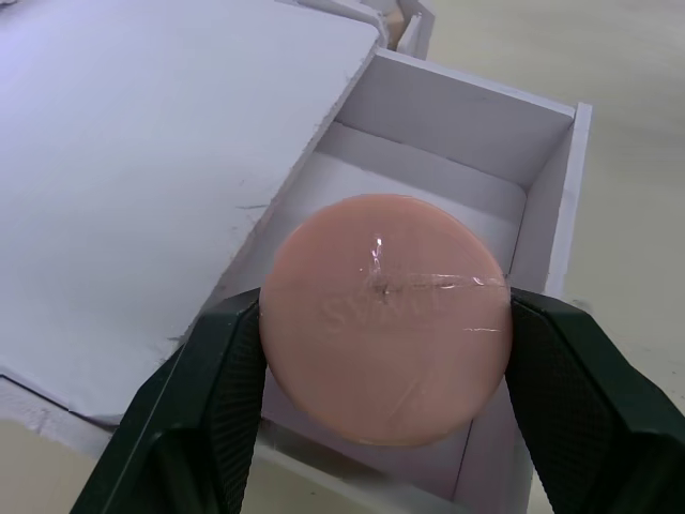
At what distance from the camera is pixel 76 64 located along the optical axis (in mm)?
143

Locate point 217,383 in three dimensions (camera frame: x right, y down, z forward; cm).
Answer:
(-1.8, 1.8, 6.2)

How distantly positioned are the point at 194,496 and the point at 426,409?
41 millimetres

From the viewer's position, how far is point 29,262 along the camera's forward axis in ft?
0.339

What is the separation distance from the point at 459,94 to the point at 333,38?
0.174ft

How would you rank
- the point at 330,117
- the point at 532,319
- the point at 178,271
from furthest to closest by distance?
the point at 330,117, the point at 178,271, the point at 532,319

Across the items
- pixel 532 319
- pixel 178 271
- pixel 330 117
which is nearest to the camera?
pixel 532 319

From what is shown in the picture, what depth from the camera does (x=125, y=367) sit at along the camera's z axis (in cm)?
8.9

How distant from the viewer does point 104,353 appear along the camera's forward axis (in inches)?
3.58

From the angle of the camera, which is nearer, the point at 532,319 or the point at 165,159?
the point at 532,319

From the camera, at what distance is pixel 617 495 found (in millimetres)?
58

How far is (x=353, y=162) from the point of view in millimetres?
185

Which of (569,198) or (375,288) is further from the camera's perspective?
(569,198)

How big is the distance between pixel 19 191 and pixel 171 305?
0.197ft

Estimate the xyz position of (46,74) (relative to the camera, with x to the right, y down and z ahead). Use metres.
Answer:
(-0.099, -0.062, 0.140)

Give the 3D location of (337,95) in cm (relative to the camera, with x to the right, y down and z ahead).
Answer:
(-0.1, -5.5, 14.3)

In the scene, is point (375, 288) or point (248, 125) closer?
point (375, 288)

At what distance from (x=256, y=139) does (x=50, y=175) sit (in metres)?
0.059

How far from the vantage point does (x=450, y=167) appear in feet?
0.610

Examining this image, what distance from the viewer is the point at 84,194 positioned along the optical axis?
0.379ft

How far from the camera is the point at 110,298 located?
99 mm

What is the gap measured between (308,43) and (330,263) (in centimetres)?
11.1

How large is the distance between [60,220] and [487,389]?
11.3cm
